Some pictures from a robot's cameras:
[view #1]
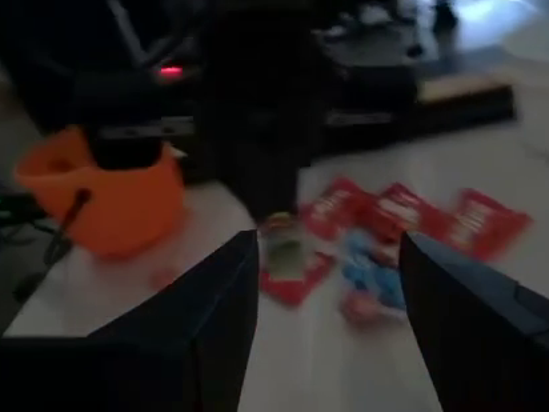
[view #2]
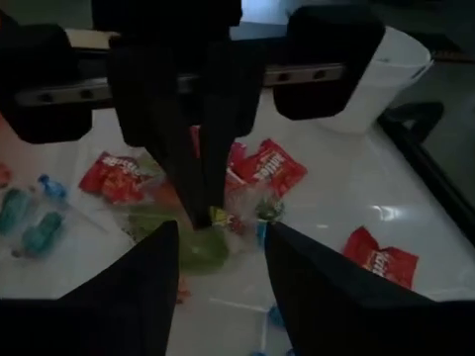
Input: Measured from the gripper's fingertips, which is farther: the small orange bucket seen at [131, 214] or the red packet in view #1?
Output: small orange bucket
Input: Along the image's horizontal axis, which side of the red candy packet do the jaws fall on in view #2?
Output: left
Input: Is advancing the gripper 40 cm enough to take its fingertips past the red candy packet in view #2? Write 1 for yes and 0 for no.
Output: 1
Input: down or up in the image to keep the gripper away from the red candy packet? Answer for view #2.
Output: up
